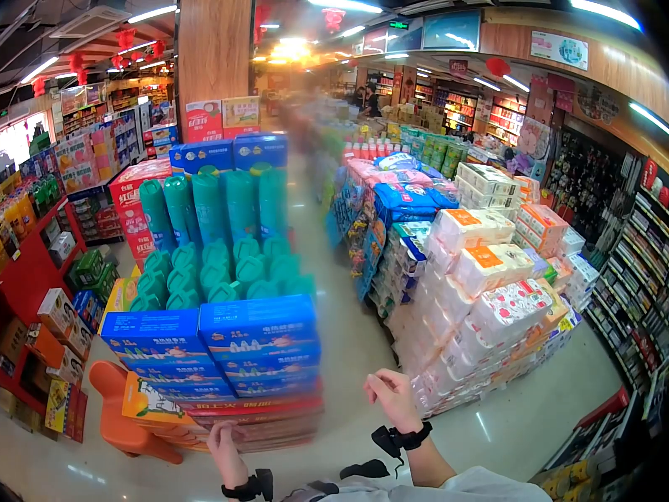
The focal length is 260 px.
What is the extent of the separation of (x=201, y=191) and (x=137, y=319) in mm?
313

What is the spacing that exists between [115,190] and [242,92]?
1282mm

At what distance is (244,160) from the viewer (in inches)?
20.98

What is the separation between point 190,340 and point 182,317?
3.8cm

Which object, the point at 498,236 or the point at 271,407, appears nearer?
the point at 271,407

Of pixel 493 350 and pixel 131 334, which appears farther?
pixel 493 350

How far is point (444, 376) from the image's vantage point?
3.329ft

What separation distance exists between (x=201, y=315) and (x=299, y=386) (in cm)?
31.2

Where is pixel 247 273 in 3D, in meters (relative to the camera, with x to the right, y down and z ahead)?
(-0.165, 0.042, 0.469)

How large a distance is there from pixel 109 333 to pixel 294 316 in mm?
318

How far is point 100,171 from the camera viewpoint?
6.109 feet

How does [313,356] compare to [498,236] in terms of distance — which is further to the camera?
[498,236]

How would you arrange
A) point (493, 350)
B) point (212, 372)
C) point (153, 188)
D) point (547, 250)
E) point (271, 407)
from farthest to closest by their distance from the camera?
point (547, 250) > point (493, 350) > point (271, 407) > point (153, 188) > point (212, 372)

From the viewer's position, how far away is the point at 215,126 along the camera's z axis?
1.479 meters

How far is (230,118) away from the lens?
4.853ft

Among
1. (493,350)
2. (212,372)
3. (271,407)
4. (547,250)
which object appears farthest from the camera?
(547,250)

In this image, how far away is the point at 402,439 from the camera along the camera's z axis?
1.107 feet

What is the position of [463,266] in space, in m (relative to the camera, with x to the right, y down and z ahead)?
(0.532, 0.064, 0.958)

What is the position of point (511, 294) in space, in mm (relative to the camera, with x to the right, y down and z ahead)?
(738, 179, 874)

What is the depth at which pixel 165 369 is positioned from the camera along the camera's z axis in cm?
35.9

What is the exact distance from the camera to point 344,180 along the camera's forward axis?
87.93 inches

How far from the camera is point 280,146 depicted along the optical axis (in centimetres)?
53.7

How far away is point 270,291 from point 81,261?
2211mm
